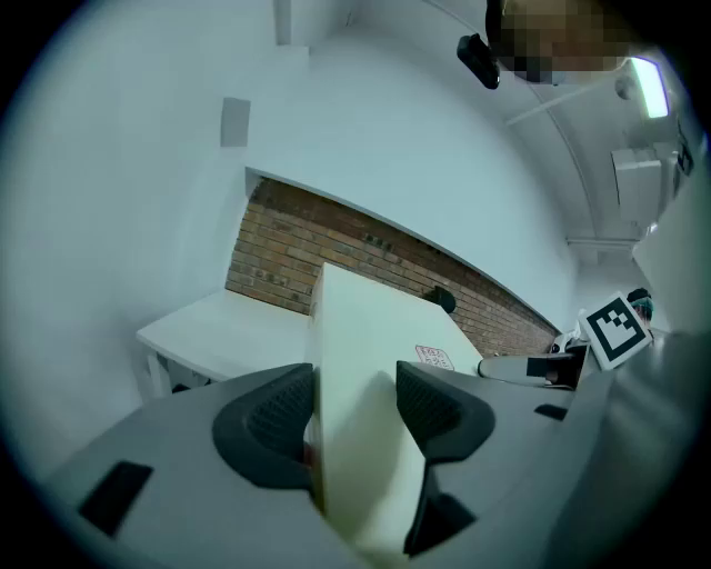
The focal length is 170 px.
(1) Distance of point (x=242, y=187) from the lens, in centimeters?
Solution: 72.2 cm.
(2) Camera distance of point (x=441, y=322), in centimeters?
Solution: 19.6 cm.
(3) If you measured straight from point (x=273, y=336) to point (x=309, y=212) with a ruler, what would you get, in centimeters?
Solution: 69.8 cm.
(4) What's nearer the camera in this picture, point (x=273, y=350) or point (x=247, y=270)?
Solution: Point (x=273, y=350).
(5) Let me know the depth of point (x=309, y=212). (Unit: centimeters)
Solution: 92.5 cm.
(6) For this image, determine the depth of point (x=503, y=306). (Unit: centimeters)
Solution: 152.4 cm.
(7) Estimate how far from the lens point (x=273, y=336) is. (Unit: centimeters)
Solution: 66.5 cm.
